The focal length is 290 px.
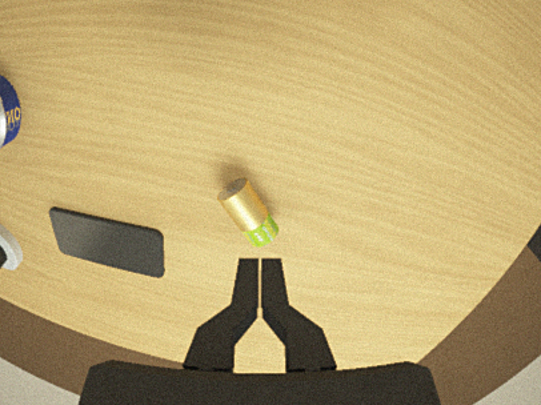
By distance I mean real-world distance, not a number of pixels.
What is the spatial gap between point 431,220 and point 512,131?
14.3cm

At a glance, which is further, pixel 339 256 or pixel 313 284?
pixel 313 284

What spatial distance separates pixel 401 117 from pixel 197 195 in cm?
21.0

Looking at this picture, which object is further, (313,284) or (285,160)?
(313,284)

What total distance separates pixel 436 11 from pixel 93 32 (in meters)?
0.300

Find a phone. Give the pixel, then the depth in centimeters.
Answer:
(109, 241), 31.3 centimeters

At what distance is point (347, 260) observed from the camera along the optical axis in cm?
33.2

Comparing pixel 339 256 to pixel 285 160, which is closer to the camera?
pixel 285 160

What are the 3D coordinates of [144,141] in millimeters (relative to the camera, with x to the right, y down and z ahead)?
(-119, -58, 256)

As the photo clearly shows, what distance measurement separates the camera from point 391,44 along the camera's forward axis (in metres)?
0.207

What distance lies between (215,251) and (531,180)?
1.336ft

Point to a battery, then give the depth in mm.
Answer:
(248, 212), 259 mm

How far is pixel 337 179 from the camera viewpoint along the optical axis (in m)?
0.276

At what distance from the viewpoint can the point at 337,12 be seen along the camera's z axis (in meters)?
0.196

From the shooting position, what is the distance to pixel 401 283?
355 millimetres

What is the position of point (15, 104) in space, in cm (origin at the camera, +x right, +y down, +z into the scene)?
(-26.9, -10.7, 21.4)

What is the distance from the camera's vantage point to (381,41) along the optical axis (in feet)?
0.677

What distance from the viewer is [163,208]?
0.972 ft

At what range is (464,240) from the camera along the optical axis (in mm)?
317
